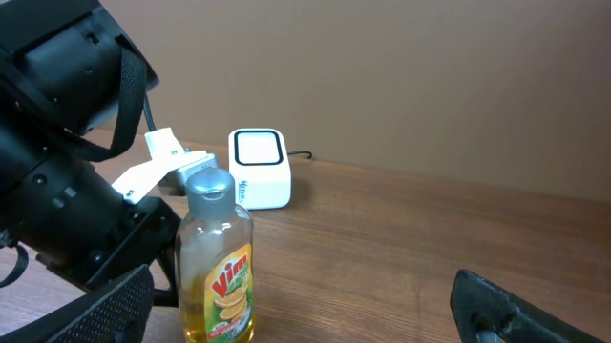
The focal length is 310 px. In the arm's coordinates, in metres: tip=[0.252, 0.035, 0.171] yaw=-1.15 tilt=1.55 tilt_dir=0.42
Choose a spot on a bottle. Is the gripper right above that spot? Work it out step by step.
Bottle: at (215, 229)
Going straight down, the gripper lands: below the image
Error right in the image ≈ -0.051 m
Error up in the image ≈ 0.086 m
Image right, in the arm's axes = (cos(yaw), sin(yaw)) = (cos(-1.15), sin(-1.15)) = (0.408, -0.913)
Image up, in the arm's axes = (-sin(yaw), cos(yaw)) = (0.913, 0.408)
Move = error right · image right + error up · image up = -0.051 · (0.408, -0.913) + 0.086 · (0.913, 0.408) = (0.058, 0.082) m
Target = tip + move = (0.252, 0.035) + (0.058, 0.082) = (0.310, 0.117) m
Length of the move = √(0.058² + 0.082²) = 0.100 m
Lined up (within 0.02 m)? 0.100 ≥ 0.02, so no
